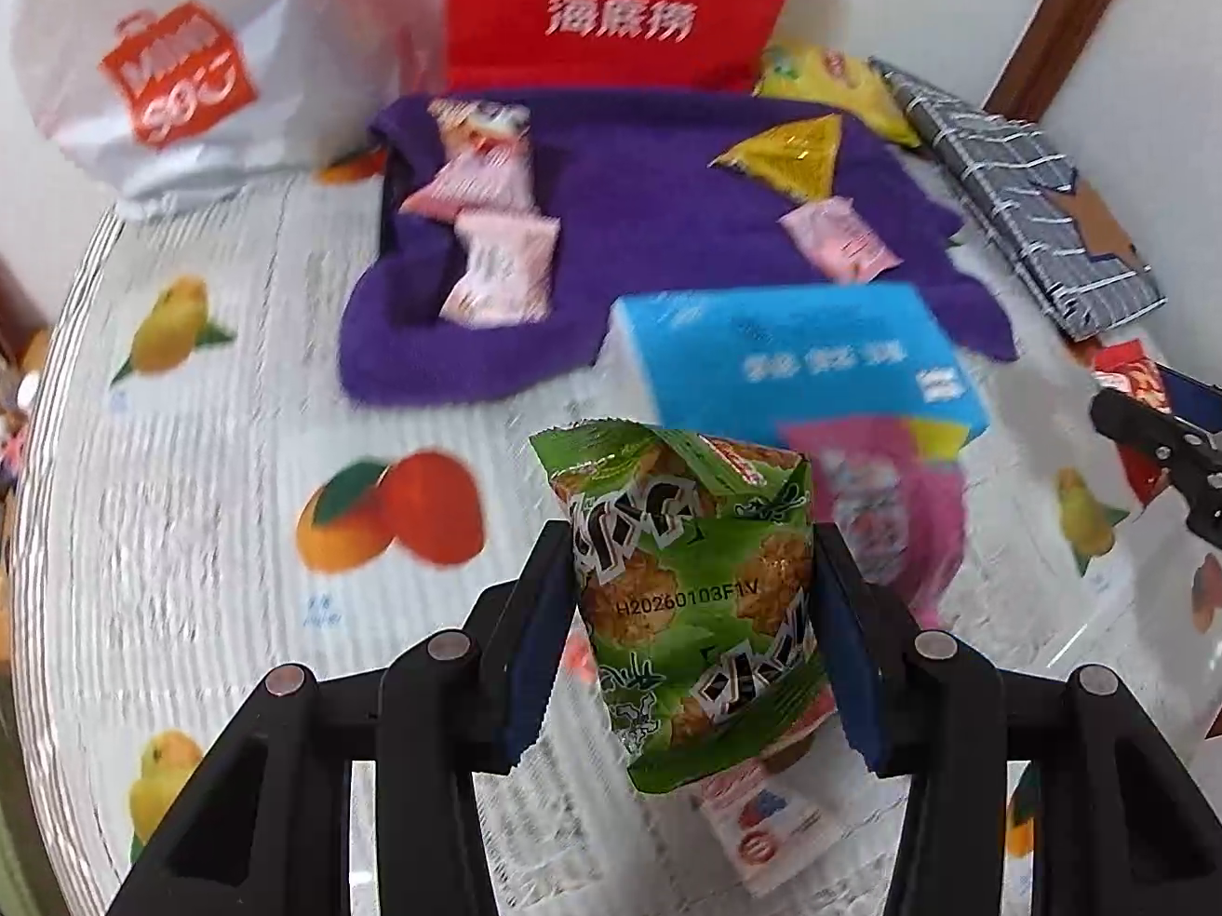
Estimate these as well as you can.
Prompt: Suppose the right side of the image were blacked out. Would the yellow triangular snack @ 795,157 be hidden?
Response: yes

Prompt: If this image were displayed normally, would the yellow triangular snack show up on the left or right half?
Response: right

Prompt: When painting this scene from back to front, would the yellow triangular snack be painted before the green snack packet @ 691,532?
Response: yes

